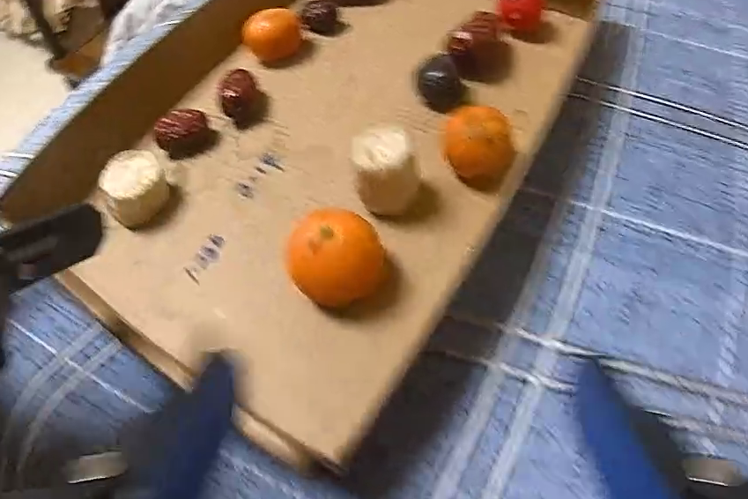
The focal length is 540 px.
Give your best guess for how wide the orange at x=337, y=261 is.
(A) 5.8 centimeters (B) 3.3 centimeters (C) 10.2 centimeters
B

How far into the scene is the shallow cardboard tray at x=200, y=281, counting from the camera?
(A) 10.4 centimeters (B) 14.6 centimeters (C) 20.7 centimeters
C

